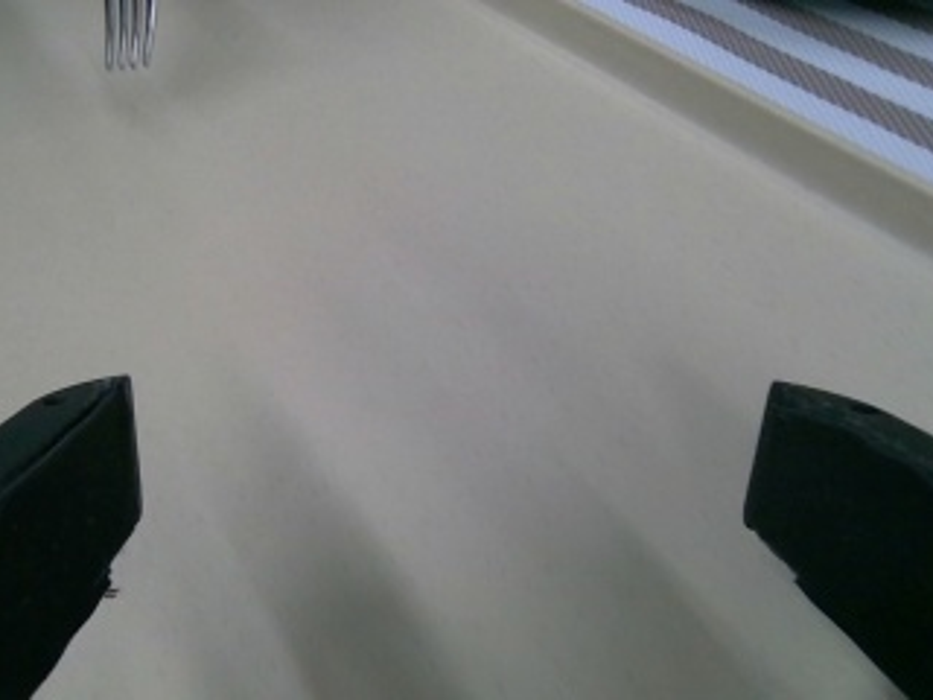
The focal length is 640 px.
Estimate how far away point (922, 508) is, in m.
0.06
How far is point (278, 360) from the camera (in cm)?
14.8
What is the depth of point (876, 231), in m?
0.14
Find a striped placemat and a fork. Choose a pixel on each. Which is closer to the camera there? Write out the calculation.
Striped placemat: at (876, 65), depth ≈ 18.0 cm
Fork: at (123, 36), depth ≈ 22.0 cm
Compare the depths: 18.0 < 22.0
Closer: striped placemat
